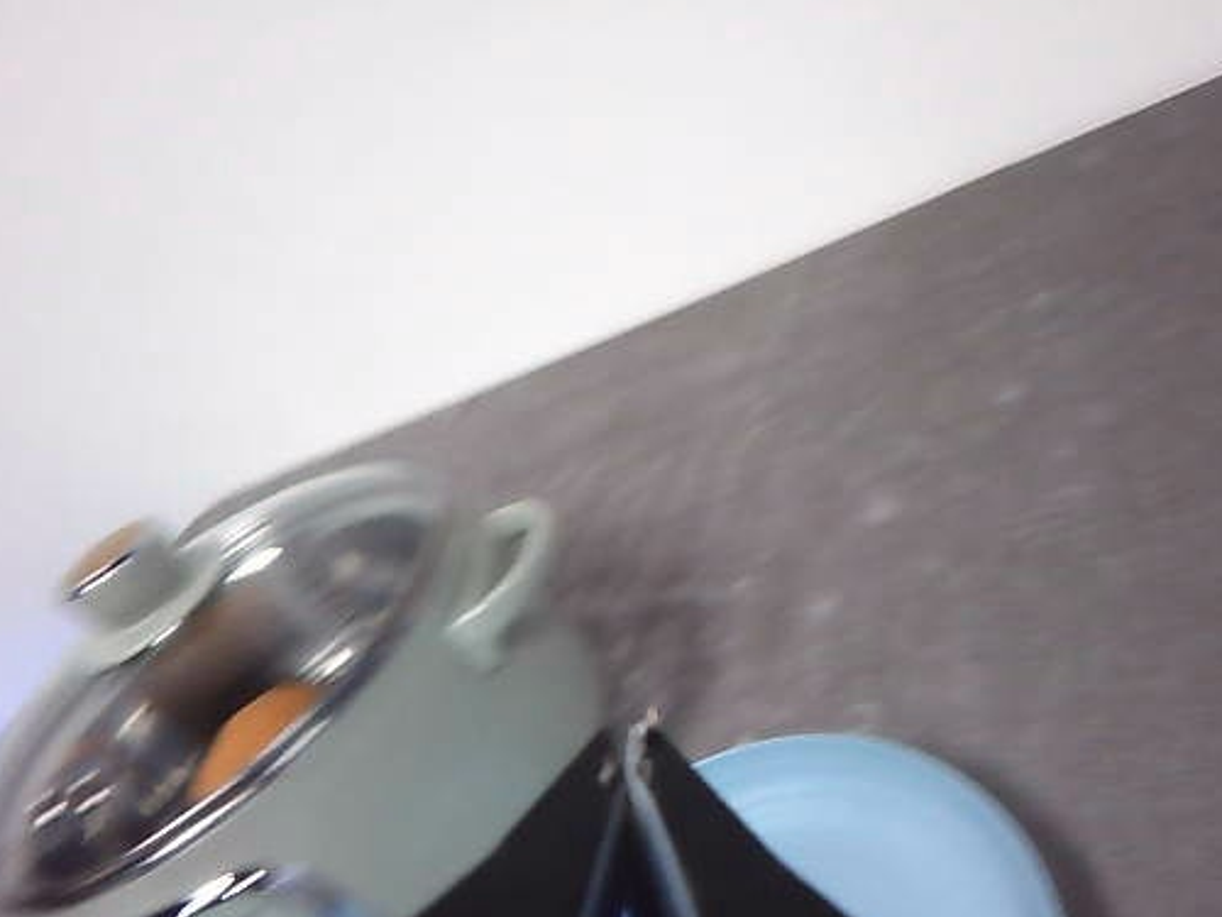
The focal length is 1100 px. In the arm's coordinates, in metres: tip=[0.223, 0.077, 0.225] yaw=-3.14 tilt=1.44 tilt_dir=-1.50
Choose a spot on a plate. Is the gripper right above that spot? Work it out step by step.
Plate: pixel (903, 864)
Spot straight below the gripper: below the picture
Gap right in the picture ≈ -0.002 m
Gap up in the picture ≈ 0.155 m
Picture right, in the arm's axes = (cos(yaw), sin(yaw)) = (cos(-3.14), sin(-3.14)) = (-1.000, -0.002)
Picture up, in the arm's axes = (-sin(yaw), cos(yaw)) = (0.002, -1.000)
Move = gap right · picture right + gap up · picture up = -0.002 · (-1.000, -0.002) + 0.155 · (0.002, -1.000) = (0.002, -0.155) m
Target = tip + move = (0.223, 0.077) + (0.002, -0.155) = (0.225, -0.078) m
Distance to move = √(0.002² + (-0.155)²) = 0.155 m
Lined up (within 0.02 m)? 0.155 ≥ 0.02, so no
